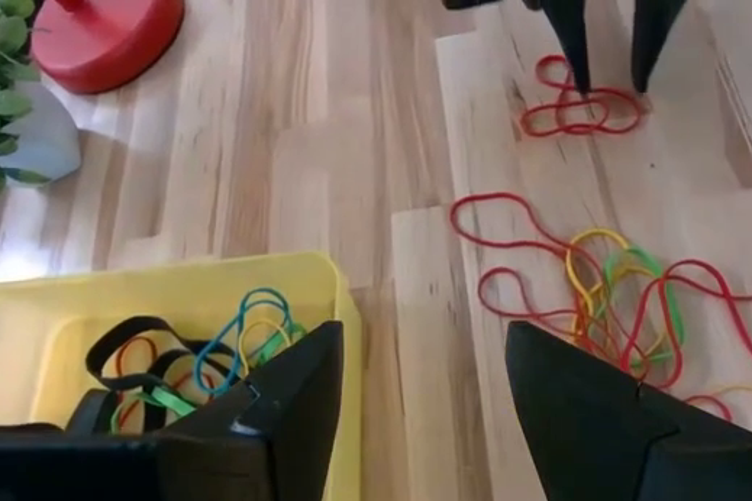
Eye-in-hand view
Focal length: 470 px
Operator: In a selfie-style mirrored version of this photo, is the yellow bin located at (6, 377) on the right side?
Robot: yes
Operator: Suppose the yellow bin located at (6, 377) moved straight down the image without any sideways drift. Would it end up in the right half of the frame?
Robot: no
